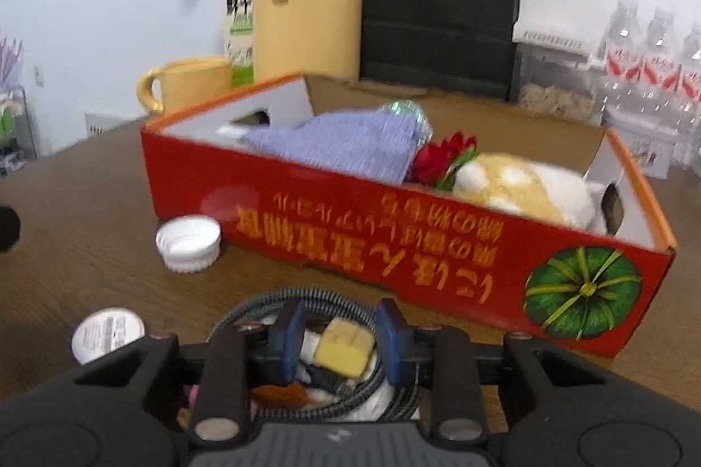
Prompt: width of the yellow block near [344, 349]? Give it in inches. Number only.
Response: 0.8

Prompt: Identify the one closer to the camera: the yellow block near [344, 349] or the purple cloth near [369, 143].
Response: yellow block

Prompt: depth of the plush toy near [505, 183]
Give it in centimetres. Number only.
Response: 24.0

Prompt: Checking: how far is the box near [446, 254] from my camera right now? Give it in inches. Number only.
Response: 7.7

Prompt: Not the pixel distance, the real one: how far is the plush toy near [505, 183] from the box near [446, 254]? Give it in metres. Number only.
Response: 0.076

